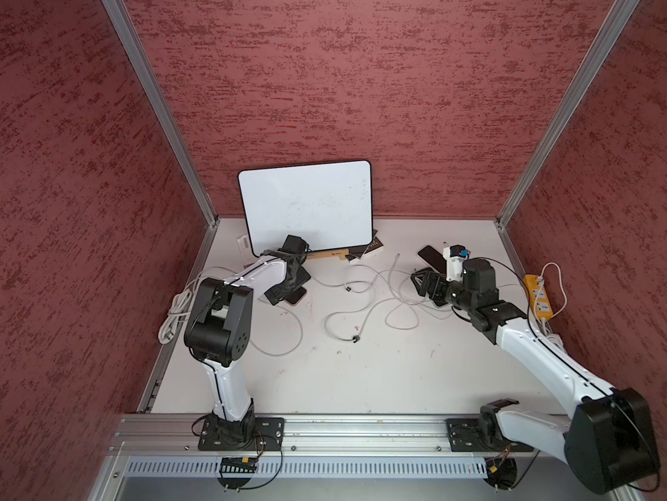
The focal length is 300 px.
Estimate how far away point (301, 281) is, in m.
0.905
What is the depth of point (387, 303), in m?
0.999
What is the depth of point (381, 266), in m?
1.089
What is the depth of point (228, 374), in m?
0.548
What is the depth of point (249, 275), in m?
0.595
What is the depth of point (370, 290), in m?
1.014
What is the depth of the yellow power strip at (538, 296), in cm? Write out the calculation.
Endpoints: (530, 274), (547, 319)
Actual size ≈ 15.8 cm
Apparent size = √((547 - 530)² + (319 - 274)²) = 48 px
Distance from the camera = focal length · actual size / apparent size = 300 · 15.8 / 48 = 98.8 cm
